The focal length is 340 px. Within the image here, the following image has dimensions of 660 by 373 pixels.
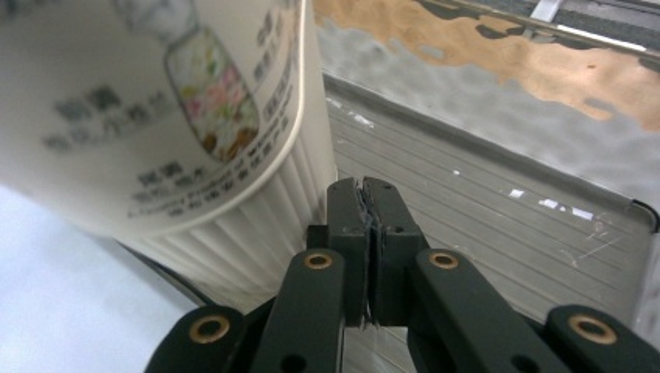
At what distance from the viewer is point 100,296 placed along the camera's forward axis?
17.3 centimetres

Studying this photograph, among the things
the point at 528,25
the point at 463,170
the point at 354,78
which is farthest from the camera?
the point at 354,78

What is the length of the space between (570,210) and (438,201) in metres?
0.065

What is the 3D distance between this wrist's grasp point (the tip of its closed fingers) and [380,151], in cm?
9.3

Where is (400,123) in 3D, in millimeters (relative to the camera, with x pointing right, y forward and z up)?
(44, 206, 38)

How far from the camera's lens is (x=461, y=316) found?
55mm

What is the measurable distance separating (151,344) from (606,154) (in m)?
0.235

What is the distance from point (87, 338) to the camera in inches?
6.45

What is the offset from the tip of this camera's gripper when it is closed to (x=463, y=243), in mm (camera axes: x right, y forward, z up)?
(58, 56, -22)

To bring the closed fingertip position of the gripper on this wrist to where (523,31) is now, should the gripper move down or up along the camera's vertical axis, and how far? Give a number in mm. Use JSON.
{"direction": "up", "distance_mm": 70}

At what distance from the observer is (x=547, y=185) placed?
0.584ft

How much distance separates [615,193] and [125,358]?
254 millimetres

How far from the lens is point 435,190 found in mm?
183

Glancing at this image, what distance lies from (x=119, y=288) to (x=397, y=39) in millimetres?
195

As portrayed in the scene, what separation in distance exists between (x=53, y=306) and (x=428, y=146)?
0.218 m

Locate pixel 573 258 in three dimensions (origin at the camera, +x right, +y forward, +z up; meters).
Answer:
(0.116, 0.159, -0.035)

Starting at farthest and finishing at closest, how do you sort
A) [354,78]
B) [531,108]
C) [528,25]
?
1. [354,78]
2. [531,108]
3. [528,25]

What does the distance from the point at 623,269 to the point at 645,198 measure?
0.039 meters

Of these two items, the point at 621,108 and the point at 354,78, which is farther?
the point at 354,78

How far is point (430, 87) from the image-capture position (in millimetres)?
190

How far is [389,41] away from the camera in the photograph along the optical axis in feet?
0.593

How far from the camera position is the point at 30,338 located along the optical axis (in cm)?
16.7

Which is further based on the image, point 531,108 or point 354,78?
point 354,78

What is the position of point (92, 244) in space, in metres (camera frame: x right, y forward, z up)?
(-0.132, 0.188, -0.033)

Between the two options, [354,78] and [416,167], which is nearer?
[416,167]

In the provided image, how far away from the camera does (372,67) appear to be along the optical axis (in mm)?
204

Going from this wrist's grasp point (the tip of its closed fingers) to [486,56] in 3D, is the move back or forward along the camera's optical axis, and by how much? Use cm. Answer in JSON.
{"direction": "forward", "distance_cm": 4.4}
